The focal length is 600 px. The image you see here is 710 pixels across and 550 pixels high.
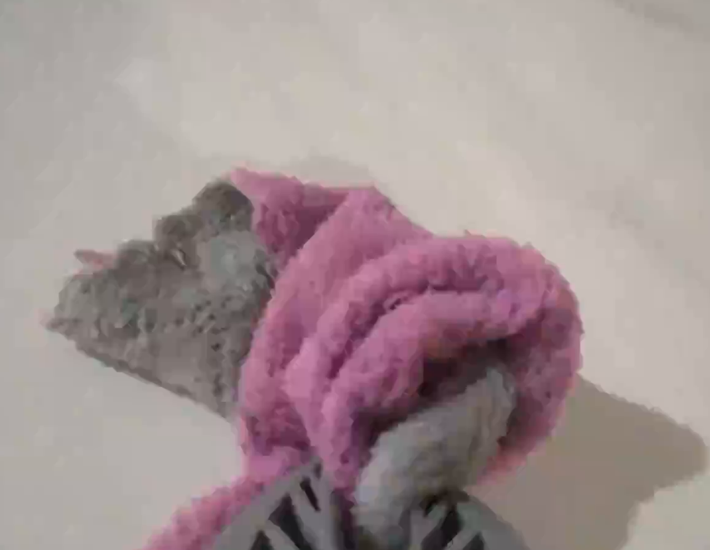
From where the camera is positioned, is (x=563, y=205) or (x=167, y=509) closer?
(x=167, y=509)

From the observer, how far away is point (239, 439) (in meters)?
0.115

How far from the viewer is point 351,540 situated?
0.092 metres

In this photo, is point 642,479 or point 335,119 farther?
point 335,119

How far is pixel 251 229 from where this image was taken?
0.411 ft

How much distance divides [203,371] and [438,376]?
0.048 metres

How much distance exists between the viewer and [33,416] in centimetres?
11.7

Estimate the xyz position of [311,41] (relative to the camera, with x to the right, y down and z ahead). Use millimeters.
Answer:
(-16, -83, 214)

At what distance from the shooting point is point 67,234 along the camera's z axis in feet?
0.482

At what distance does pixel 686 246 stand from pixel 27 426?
182 mm

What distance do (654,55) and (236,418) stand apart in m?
0.237

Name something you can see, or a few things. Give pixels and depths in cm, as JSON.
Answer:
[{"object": "cloth", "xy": [420, 354], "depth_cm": 9.5}]

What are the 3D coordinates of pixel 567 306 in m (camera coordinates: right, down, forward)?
(0.037, 0.005, 0.102)

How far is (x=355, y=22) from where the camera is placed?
226 mm

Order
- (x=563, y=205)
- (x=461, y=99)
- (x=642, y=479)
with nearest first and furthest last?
(x=642, y=479)
(x=563, y=205)
(x=461, y=99)

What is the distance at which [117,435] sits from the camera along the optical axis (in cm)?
11.7

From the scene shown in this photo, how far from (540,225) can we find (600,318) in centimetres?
3.4

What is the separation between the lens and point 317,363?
0.099 metres
